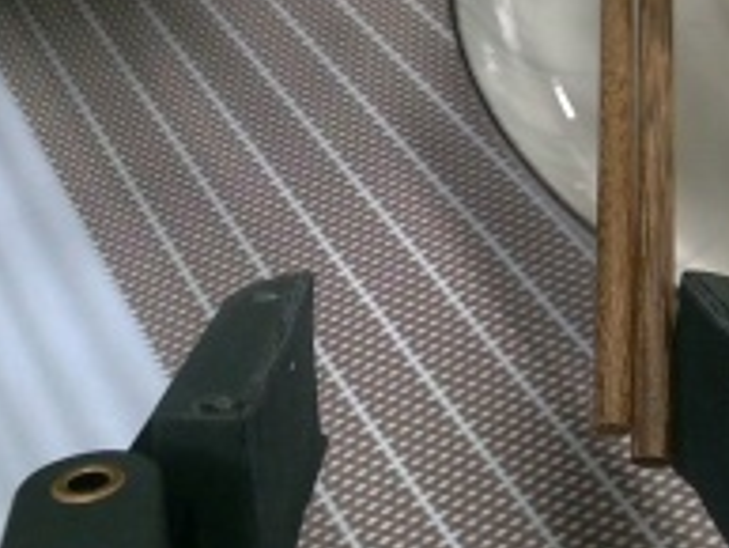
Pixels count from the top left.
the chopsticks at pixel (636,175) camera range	9 centimeters
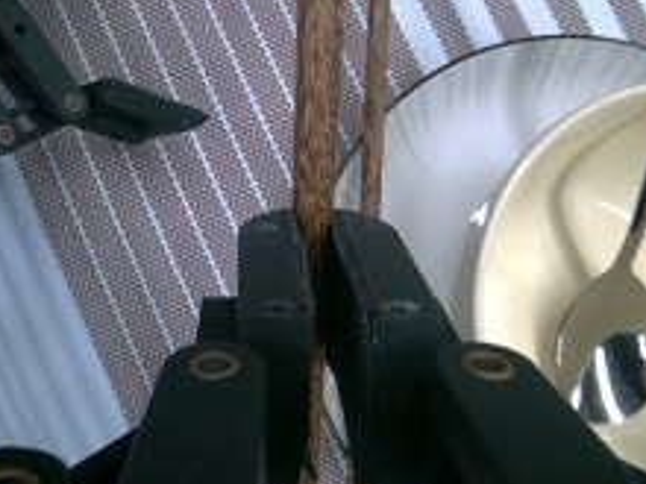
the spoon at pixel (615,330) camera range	20 centimeters
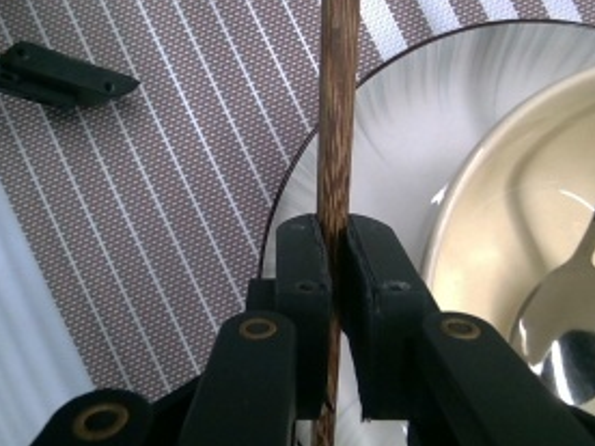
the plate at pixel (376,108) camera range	16 centimeters
